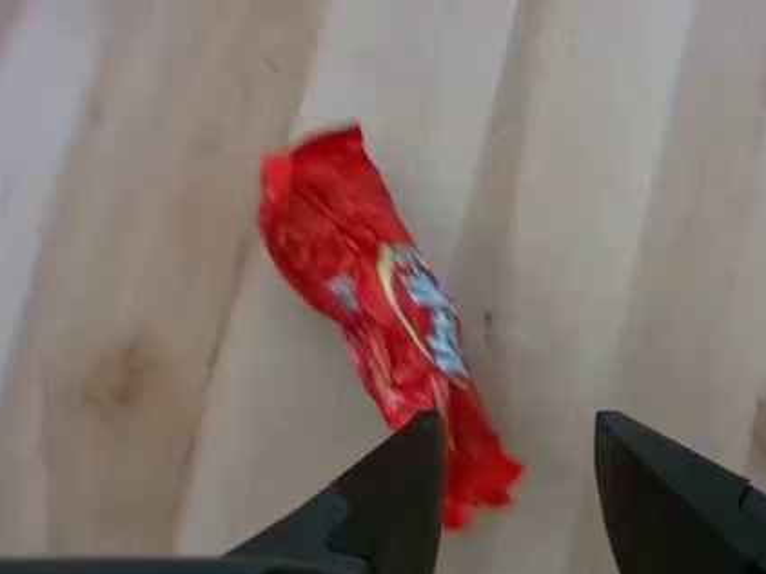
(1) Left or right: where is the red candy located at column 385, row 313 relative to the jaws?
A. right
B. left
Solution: B.
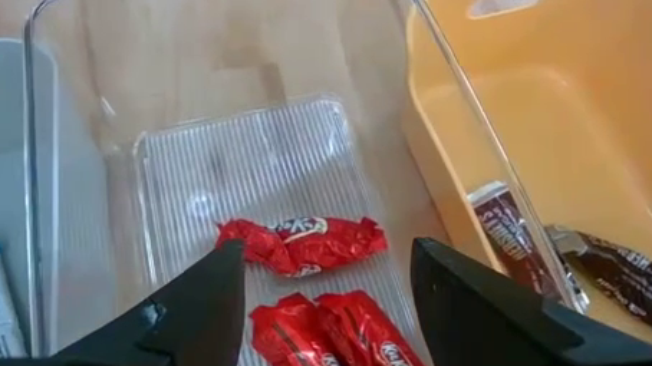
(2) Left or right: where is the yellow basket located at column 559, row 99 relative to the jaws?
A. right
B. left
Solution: A.
